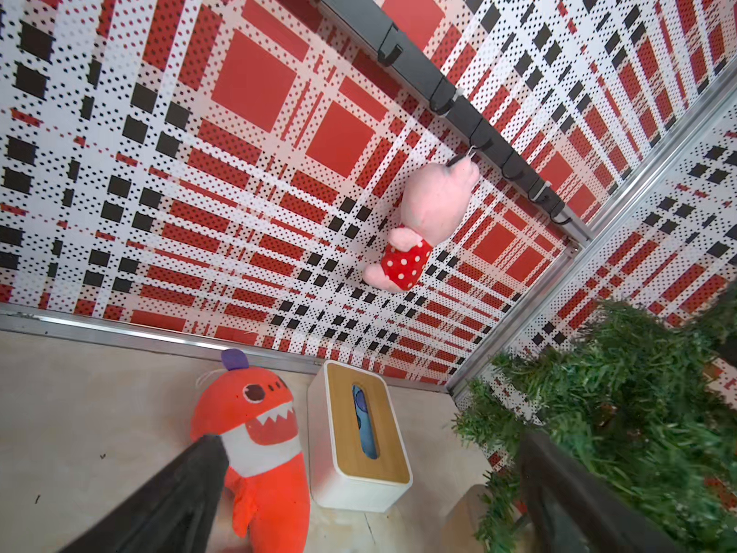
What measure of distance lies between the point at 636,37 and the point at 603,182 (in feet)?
0.749

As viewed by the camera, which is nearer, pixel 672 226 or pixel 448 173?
pixel 448 173

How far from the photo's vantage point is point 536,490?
3.38 inches

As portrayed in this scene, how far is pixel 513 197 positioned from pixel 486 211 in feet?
0.177

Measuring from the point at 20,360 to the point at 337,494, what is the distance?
1.214 ft

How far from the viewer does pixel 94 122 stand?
0.316 m

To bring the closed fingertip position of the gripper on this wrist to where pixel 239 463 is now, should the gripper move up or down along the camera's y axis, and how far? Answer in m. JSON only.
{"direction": "down", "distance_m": 0.121}

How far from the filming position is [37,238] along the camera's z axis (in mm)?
362

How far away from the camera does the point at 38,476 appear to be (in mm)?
271

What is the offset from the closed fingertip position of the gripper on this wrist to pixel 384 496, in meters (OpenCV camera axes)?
(0.021, 0.217, 0.310)

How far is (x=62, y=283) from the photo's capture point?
0.399 meters

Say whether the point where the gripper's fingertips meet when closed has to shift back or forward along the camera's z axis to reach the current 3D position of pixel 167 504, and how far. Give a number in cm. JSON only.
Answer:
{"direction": "back", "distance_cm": 2.1}

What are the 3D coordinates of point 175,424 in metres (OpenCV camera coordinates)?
(-0.226, 0.161, 0.365)

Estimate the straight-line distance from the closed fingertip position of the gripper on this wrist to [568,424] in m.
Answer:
0.273

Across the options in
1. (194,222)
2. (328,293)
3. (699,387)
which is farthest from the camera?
(328,293)

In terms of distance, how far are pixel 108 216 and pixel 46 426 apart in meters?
0.214

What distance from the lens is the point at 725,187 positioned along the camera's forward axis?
20.96 inches

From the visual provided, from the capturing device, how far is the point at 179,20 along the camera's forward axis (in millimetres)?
291

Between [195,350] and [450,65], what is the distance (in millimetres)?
515

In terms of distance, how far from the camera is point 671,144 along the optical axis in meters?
0.587

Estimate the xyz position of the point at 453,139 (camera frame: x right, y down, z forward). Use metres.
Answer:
(0.125, -0.188, 0.453)

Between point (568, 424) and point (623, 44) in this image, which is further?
point (623, 44)

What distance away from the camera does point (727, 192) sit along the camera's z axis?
530 mm

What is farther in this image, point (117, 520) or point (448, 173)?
point (448, 173)

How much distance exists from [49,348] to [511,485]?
1.694ft

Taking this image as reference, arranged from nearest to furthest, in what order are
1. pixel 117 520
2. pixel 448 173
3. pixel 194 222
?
1. pixel 117 520
2. pixel 448 173
3. pixel 194 222

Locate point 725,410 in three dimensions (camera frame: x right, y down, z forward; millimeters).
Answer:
(306, 108, 265)
